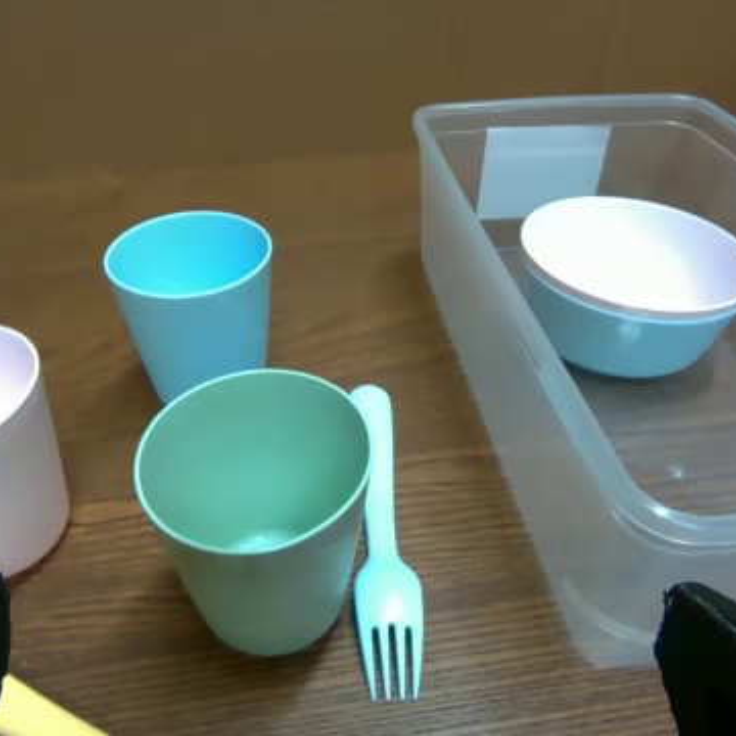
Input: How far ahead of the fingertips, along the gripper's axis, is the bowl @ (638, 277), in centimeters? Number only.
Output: 29.5
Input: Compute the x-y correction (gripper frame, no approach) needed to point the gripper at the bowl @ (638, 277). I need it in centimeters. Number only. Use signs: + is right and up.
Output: 17.1, -4.7
